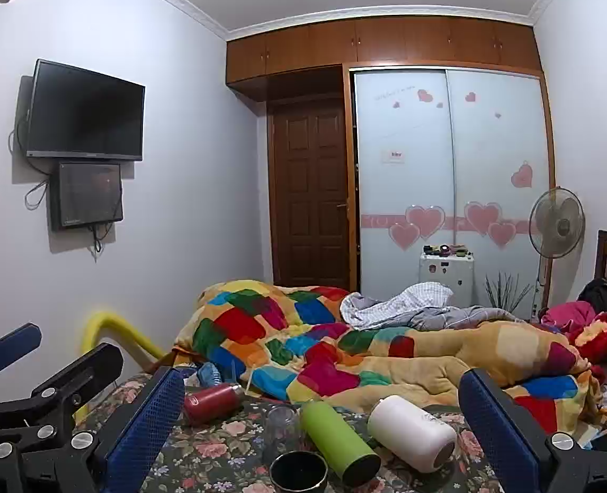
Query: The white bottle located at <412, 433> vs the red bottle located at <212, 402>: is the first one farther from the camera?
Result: No
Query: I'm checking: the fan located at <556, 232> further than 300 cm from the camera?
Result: No
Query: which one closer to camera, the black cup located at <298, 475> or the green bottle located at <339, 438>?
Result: The black cup is the nearer one.
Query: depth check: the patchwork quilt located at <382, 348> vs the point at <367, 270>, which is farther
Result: The point at <367, 270> is further.
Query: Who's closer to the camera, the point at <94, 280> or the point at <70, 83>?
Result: That would be the point at <70, 83>.
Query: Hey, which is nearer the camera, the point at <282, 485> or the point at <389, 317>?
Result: the point at <282, 485>
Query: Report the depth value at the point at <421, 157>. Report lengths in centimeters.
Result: That's 215.9 cm.
